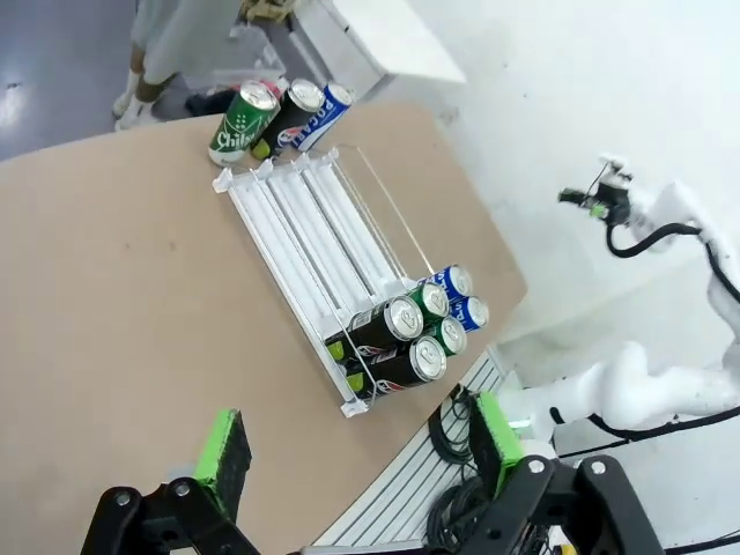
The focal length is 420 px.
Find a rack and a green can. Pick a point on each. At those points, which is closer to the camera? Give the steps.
Rack: pixel (335, 266), depth ≈ 63.7 cm
Green can: pixel (430, 295), depth ≈ 54.1 cm
Compare the depths: 54.1 < 63.7
Answer: green can
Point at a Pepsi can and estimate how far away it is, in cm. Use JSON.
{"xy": [468, 311], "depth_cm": 59.0}
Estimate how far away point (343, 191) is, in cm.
71.4
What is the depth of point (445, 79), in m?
1.301
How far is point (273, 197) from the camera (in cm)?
61.0
